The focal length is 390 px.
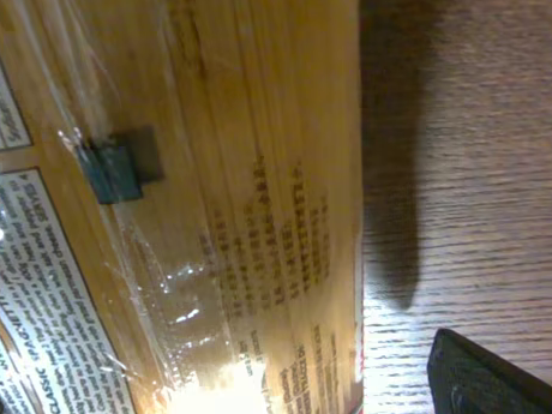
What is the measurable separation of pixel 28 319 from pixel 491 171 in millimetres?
98

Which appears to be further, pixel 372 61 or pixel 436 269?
pixel 436 269

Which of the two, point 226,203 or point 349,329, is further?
point 349,329

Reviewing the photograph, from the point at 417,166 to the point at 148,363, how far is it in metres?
0.069

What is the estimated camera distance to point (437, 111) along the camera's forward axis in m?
0.085

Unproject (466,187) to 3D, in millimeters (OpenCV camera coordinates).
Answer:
(43, -4, 94)

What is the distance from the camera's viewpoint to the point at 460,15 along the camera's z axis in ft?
0.251

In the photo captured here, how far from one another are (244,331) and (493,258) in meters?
0.072

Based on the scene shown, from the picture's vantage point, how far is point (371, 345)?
115 mm

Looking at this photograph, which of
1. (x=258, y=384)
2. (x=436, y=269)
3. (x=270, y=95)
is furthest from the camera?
(x=436, y=269)

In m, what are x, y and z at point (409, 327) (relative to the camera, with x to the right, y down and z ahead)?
(0.037, 0.034, 0.113)

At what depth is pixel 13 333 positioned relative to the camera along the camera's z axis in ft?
0.199

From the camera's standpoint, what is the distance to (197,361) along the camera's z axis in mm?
66

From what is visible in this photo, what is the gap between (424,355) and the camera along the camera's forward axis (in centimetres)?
9.3

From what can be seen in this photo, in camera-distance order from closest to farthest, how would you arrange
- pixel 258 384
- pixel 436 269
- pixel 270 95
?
pixel 270 95 < pixel 258 384 < pixel 436 269

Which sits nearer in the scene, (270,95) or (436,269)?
(270,95)

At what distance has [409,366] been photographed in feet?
0.397

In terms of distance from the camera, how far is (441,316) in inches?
4.43

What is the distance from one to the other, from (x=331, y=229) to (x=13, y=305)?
54mm

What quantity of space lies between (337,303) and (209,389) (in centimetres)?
2.9

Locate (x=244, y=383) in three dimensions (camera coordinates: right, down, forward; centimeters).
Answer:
(-0.6, 3.3, 7.1)

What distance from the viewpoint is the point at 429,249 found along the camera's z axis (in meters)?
0.101

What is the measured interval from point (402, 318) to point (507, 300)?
28 millimetres
